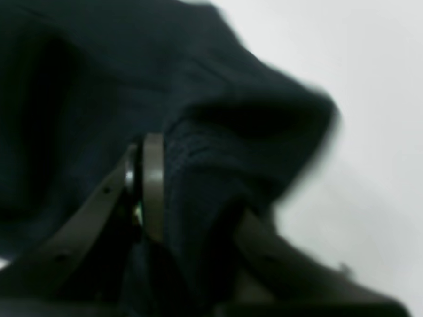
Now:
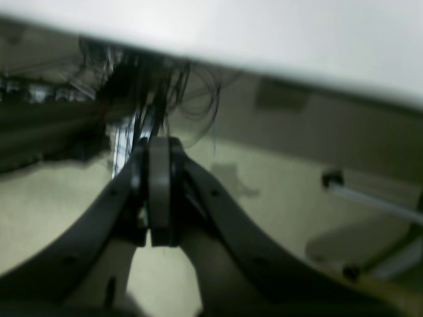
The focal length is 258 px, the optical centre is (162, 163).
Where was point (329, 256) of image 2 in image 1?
out of view
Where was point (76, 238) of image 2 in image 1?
on the gripper
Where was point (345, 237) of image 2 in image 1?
out of view
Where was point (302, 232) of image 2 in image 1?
out of view
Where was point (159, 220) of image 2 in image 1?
on the gripper
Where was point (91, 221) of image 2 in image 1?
on the gripper
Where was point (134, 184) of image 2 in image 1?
on the gripper
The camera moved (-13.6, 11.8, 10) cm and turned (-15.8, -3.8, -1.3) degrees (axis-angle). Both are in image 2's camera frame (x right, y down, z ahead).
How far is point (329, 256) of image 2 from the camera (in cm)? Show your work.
Same point in image 1: out of view, so can't triangulate
Depth ≈ 83.8 cm
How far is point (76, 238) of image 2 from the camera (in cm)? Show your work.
Same point in image 1: it moves with the camera, so can't triangulate
Depth ≈ 6.5 cm
